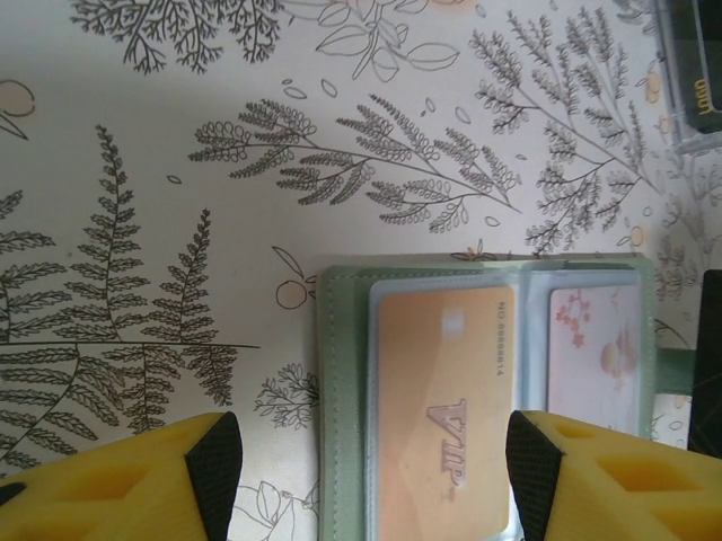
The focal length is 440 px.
Need the farther of the dark card seen at 690,68 and the tan-orange card seen at 446,407 from the camera.
dark card

How much distance separates the camera from the surface at 301,133? Answer in cm.
11.9

Please identify which of the pale pink card seen at 592,351 and the surface at 56,389 is nearest the camera.
surface at 56,389

Please report the distance between the lens and the surface at 67,69. Answer in cm.
9.4

